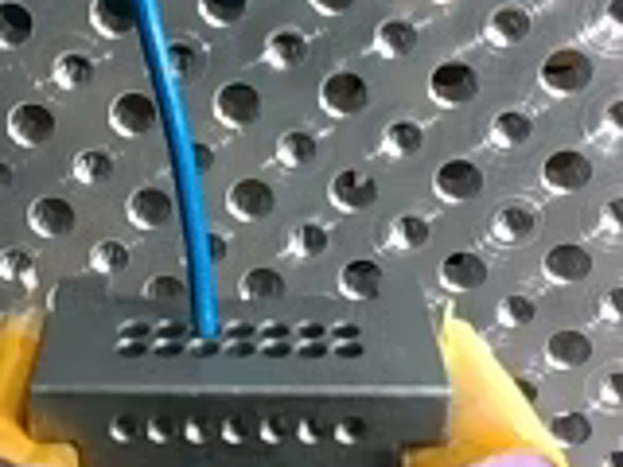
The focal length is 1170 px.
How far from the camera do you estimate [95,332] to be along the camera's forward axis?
12.1 centimetres

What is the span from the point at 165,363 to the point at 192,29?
10.9 cm

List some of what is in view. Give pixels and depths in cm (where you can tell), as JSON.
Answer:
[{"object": "connector", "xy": [239, 367], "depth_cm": 11.7}, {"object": "blue cable", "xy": [149, 1]}]

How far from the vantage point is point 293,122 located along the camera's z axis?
221 mm

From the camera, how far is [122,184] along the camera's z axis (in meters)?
0.227

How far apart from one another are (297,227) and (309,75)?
0.105 feet

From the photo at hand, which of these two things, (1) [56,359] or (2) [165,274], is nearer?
(1) [56,359]

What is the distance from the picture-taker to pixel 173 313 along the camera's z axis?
124mm

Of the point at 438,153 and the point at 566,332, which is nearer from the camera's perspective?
the point at 438,153

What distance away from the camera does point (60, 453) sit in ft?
0.379

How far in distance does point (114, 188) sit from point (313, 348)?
0.115 meters

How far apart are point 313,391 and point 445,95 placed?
0.385 ft

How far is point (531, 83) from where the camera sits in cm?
21.8

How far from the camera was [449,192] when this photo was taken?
230 mm

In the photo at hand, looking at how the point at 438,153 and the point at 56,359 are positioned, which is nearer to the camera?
the point at 56,359

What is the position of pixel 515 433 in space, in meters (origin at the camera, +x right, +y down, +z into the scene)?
(0.020, 0.020, 0.119)

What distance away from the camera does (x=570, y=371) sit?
0.248 meters

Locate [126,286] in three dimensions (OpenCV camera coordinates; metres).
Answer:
(-0.038, 0.011, 0.238)
